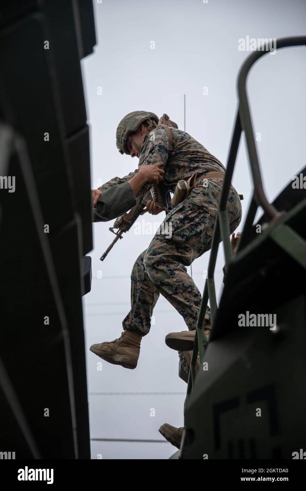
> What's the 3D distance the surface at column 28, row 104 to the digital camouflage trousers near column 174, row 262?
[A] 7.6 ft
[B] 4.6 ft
B
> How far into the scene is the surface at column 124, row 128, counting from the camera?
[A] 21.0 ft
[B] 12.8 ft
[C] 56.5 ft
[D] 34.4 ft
B
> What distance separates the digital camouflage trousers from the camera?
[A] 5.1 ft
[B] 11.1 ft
B
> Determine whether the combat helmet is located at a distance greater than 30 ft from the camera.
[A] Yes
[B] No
B
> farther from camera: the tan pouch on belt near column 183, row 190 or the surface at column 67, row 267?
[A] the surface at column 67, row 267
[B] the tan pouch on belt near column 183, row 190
B
